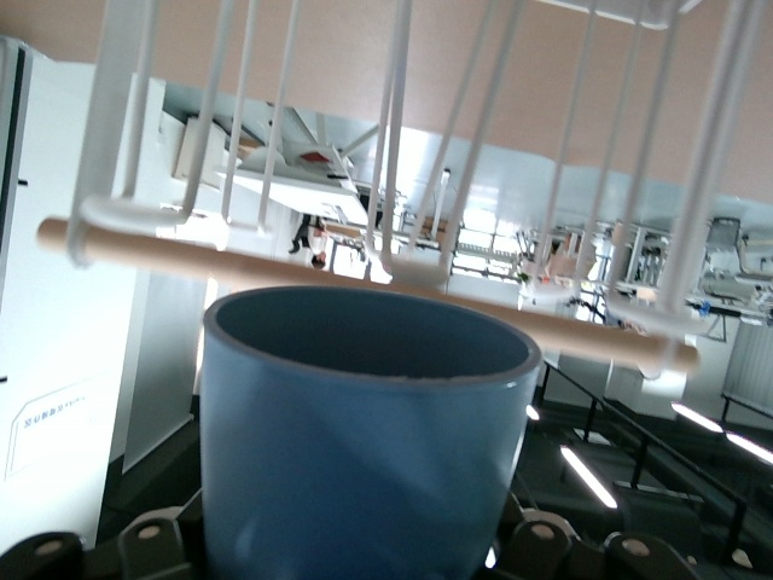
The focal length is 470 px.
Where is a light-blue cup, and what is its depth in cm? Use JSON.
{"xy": [364, 413], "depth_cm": 7.4}
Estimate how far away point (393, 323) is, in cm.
13.6
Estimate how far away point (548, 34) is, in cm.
29.0
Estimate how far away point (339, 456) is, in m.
0.07
